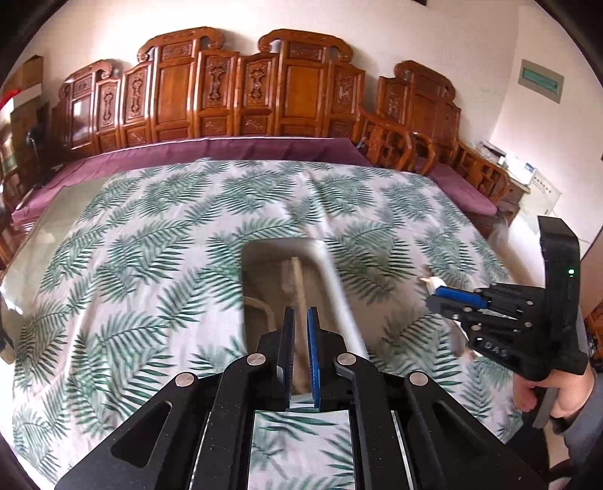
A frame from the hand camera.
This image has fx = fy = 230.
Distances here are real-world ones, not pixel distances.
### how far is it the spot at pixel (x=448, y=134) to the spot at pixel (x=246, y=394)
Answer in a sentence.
The direct distance between the spot at pixel (x=448, y=134) and the spot at pixel (x=246, y=394) works out to 181.5 cm.

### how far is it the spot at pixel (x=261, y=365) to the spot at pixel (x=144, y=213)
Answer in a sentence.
The direct distance between the spot at pixel (x=261, y=365) and the spot at pixel (x=144, y=213) works out to 47.7 cm.

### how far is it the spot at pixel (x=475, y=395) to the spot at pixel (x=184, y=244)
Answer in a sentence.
The direct distance between the spot at pixel (x=475, y=395) and the spot at pixel (x=184, y=244) works out to 53.4 cm.

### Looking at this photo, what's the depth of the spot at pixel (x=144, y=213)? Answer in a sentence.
Relative to the camera, the spot at pixel (x=144, y=213) sits at a depth of 40.7 cm.

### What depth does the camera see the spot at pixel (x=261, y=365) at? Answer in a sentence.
From the lens, the spot at pixel (x=261, y=365) is about 7.6 cm away.

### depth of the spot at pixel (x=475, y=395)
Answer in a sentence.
Along the camera's viewing axis, the spot at pixel (x=475, y=395) is 22.9 cm out.

